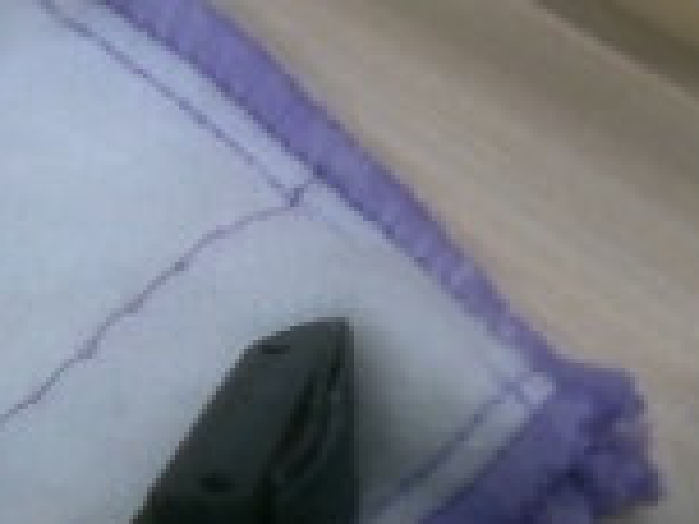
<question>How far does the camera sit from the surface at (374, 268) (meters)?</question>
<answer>Close to 0.099 m.</answer>
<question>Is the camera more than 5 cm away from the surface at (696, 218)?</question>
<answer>Yes.</answer>
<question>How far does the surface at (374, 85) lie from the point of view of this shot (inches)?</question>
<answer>Close to 5.1 in.</answer>
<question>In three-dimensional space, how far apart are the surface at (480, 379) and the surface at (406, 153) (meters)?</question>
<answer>roughly 0.041 m</answer>
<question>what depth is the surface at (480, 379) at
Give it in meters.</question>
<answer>Looks like 0.093 m.</answer>
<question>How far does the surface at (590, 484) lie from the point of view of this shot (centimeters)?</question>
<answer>Close to 10.8 cm.</answer>
